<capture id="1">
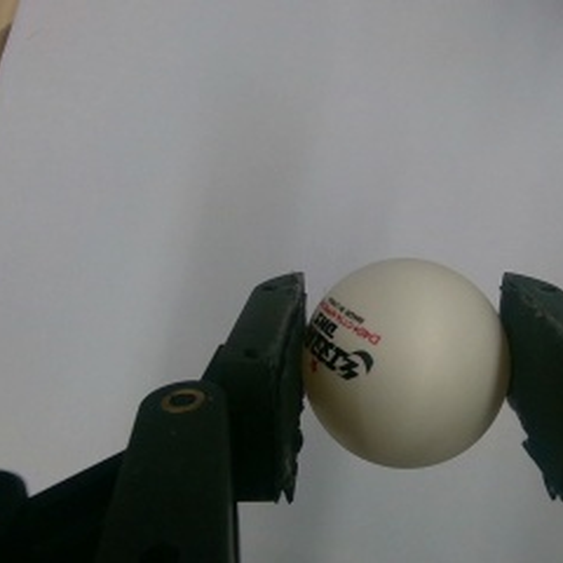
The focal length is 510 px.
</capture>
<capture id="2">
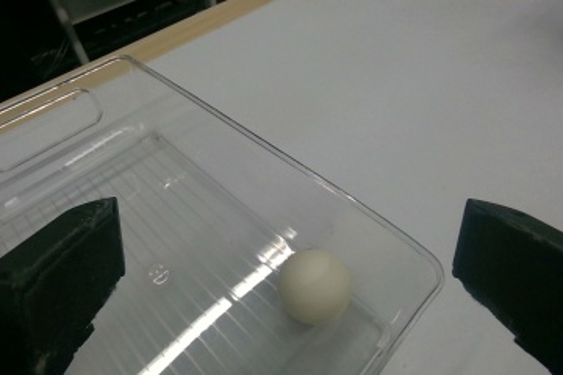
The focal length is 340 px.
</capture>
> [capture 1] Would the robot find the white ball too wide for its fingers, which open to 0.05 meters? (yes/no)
no
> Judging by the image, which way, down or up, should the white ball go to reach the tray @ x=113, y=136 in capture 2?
up
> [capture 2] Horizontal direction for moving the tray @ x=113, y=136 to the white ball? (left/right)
right
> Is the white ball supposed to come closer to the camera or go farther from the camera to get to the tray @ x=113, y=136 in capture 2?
farther
